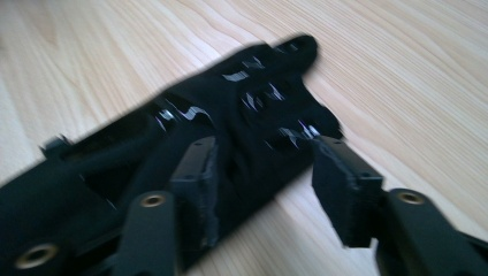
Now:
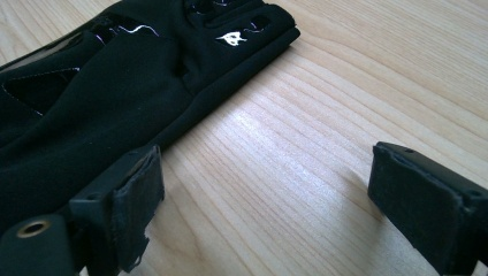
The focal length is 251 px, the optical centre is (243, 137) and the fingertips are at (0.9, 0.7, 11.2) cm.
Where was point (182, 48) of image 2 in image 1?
[234, 144]
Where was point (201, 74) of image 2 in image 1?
[251, 175]
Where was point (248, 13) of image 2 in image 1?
[297, 114]
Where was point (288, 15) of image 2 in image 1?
[334, 119]
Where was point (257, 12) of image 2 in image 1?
[306, 113]
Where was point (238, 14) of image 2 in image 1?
[288, 114]
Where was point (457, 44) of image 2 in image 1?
out of view
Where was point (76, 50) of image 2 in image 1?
[142, 140]
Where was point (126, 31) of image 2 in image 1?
[185, 118]
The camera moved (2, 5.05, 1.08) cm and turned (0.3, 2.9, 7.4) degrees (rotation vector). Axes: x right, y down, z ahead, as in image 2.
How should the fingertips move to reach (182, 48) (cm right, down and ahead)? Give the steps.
Same point in image 1: (234, 144)
Lens distortion: small
Corrected for the turn = (234, 144) rotated by (-0.3, -2.9, -7.4) degrees = (222, 147)
Disparity in y = 147 - 48 = 99 px
Pixels from centre = 147 - 137 = 10 px
Depth = (focal length · move down - pixels from centre · move ahead) / disparity = (251 · 5.05 - 10 · 1.08) / 99 = (1267.55 - 10.8) / 99 = 1256.75 / 99 = 12.7 cm
Right of the camera = (x - centre x) · depth / focal length = (182 - 243) · 12.7 / 251 = -3.1 cm
Down from the camera = (y - centre y) · depth / focal length = (48 - 137) · 12.7 / 251 = -4.5 cm
Offset = (right, down, depth) - fingertips = (-3.1, -4.5, 12.7) - (0.9, 0.7, 11.2) = (-4.0, -5.2, 1.5) cm
Between the fingers? no
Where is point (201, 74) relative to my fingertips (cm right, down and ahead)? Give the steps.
Same point in image 1: (251, 175)
Lens distortion: small
Corrected for the turn = (251, 175) rotated by (-0.3, -2.9, -7.4) degrees = (243, 176)
Disparity in y = 176 - 74 = 102 px
Pixels from centre = 176 - 137 = 39 px
Depth = (focal length · move down - pixels from centre · move ahead) / disparity = (251 · 5.05 - 39 · 1.08) / 102 = (1267.55 - 42.12) / 102 = 1225.43 / 102 = 12.0 cm
Right of the camera = (x - centre x) · depth / focal length = (201 - 243) · 12.0 / 251 = -2.0 cm
Down from the camera = (y - centre y) · depth / focal length = (74 - 137) · 12.0 / 251 = -3.0 cm
Offset = (right, down, depth) - fingertips = (-2.0, -3.0, 12.0) - (0.9, 0.7, 11.2) = (-2.9, -3.7, 0.8) cm
Between the fingers? no
